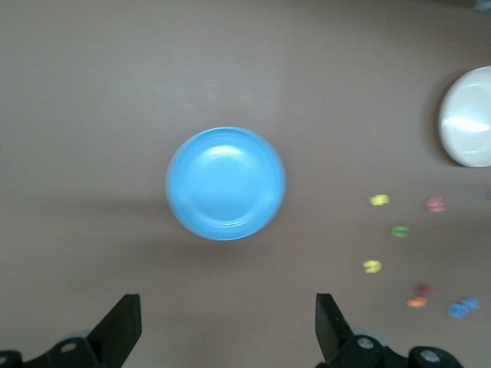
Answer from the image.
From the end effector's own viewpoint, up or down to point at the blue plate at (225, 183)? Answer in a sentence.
To be aimed dead at the blue plate, I should move in my camera view up.
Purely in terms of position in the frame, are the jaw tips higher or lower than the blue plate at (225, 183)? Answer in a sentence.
The jaw tips are lower in the frame.
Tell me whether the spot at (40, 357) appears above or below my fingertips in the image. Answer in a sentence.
In the image, the spot at (40, 357) is below the fingertips.
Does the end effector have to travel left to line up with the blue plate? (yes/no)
yes
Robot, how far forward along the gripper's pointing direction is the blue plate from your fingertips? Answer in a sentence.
Projected onto the approach axis, the distance from the fingertips to the blue plate comes to 37.3 centimeters.
